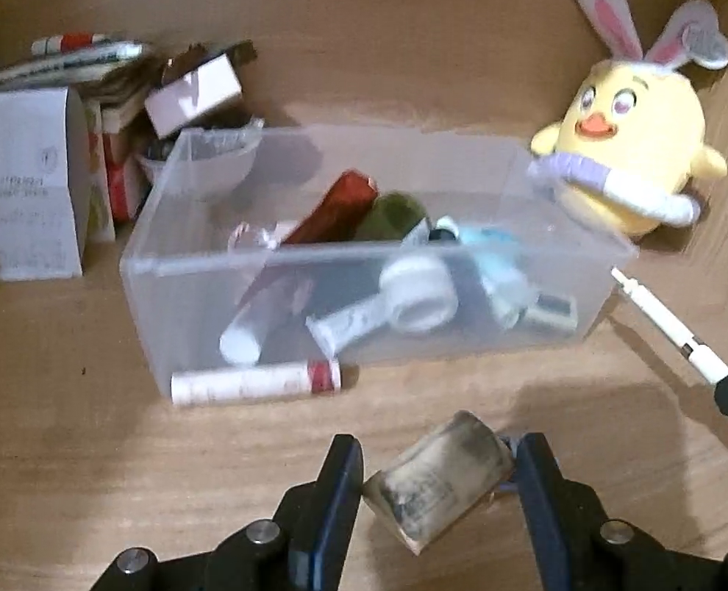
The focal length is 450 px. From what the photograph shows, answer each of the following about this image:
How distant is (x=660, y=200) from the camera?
30.7 cm

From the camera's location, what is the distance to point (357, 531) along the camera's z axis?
166 millimetres

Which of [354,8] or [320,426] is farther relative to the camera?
[354,8]

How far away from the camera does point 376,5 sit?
1.147 ft

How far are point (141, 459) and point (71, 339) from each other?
0.104 meters

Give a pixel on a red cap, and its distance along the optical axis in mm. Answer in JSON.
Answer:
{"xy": [323, 375], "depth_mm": 214}

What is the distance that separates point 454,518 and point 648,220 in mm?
346

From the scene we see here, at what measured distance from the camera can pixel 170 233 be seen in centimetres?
22.9

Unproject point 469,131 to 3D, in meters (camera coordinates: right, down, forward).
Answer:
(0.105, -0.174, 0.445)

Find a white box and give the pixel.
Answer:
(23,188)

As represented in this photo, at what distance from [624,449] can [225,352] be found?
0.693 feet

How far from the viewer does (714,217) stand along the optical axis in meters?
0.348

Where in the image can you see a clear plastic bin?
(206, 268)

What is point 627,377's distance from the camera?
0.246 metres

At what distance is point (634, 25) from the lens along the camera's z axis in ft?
1.212

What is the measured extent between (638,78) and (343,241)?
30.4 centimetres

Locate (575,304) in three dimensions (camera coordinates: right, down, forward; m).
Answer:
(0.121, 0.004, 0.240)

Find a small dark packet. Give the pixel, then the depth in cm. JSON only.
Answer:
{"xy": [441, 489], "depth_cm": 11.0}

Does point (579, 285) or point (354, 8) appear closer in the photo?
point (579, 285)

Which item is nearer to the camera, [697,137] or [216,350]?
[216,350]

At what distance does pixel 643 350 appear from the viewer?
0.877 feet
